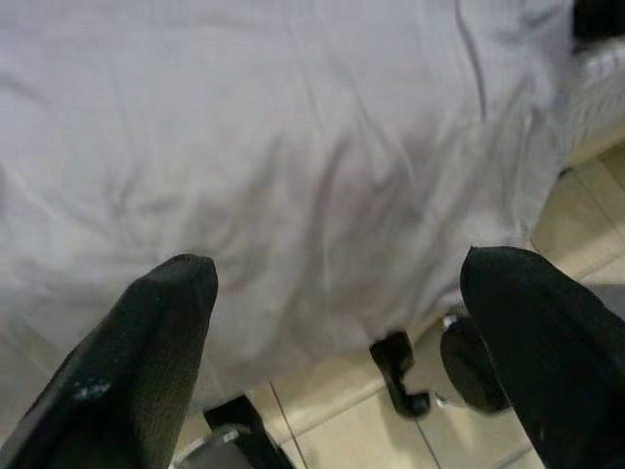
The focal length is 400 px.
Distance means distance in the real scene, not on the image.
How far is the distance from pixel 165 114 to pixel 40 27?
84 mm

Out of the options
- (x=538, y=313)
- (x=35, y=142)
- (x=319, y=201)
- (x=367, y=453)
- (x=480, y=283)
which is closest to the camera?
(x=538, y=313)

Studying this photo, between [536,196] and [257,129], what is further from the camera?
[536,196]

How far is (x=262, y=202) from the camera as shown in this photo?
0.241 metres

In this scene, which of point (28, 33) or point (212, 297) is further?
point (28, 33)

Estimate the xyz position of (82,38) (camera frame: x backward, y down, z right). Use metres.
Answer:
(-0.213, -0.107, -0.127)

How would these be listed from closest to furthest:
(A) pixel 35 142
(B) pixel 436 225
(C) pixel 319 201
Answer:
(A) pixel 35 142 < (C) pixel 319 201 < (B) pixel 436 225

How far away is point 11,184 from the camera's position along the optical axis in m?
0.196

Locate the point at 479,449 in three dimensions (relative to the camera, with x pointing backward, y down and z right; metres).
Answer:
(-0.658, 0.359, 0.274)

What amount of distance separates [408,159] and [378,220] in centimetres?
4.7

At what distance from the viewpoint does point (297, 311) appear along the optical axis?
27.9 centimetres

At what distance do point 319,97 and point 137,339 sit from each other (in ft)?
0.725

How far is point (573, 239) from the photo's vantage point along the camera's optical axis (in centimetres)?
83.5

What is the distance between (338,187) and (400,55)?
106 millimetres

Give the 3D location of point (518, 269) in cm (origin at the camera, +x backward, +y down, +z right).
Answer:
(-8.1, 0.7, 4.2)

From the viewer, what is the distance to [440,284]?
326mm

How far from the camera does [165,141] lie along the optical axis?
0.210m

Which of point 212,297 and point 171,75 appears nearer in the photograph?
point 212,297

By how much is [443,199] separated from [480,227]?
0.054 meters

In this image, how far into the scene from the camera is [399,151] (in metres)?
0.270

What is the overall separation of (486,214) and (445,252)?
48 mm

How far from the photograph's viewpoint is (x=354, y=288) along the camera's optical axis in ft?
0.947

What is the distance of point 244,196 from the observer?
23.4cm
